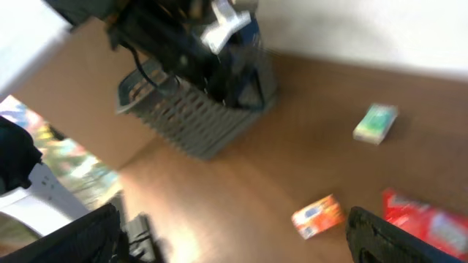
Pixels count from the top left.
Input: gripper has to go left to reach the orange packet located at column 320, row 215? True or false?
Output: False.
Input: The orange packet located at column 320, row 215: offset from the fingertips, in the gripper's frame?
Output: Right by 5.7 inches / down by 8.6 inches / forward by 8.9 inches.
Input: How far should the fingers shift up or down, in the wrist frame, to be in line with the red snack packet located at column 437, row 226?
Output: Down by 6.8 inches.
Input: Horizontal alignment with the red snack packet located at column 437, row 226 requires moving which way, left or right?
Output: Right.
